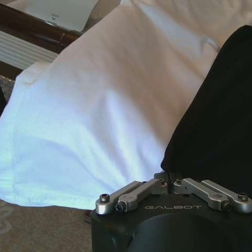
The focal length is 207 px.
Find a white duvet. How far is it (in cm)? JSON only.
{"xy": [103, 116], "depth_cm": 23.6}
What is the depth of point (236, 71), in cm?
34.3
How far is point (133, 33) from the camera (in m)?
0.32
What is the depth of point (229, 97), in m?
0.31
